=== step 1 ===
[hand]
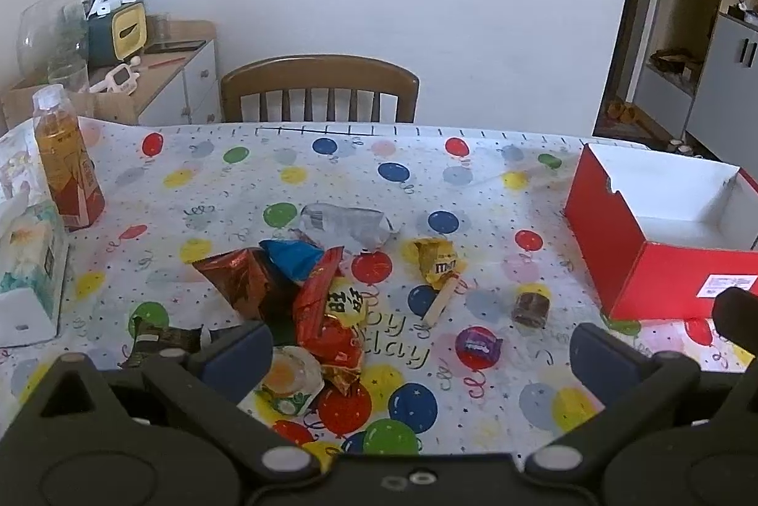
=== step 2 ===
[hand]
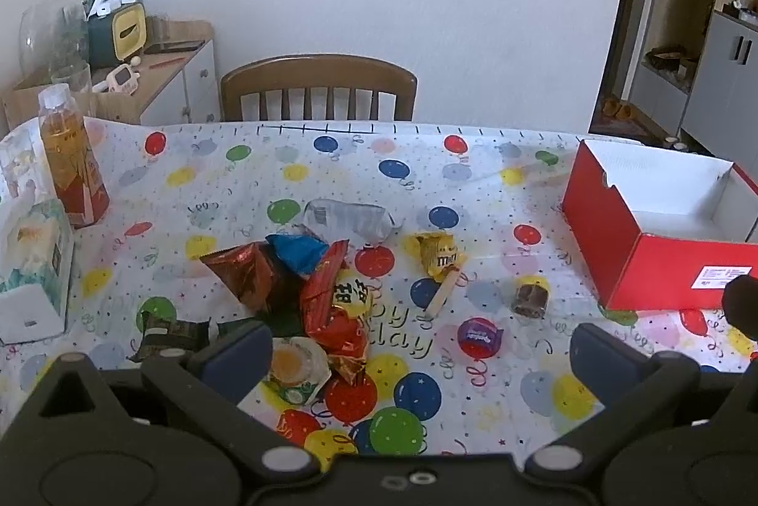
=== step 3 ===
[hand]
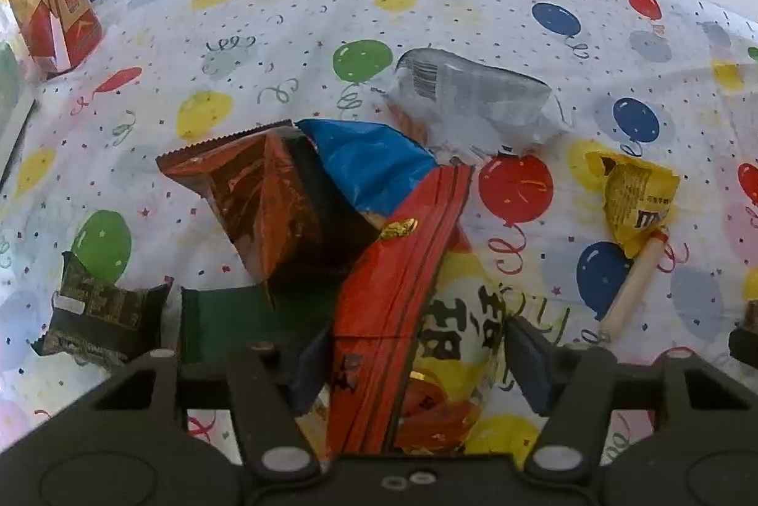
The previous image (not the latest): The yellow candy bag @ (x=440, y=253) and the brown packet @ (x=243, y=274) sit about 20 cm from each other.
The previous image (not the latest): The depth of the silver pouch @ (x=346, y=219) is 52 cm.
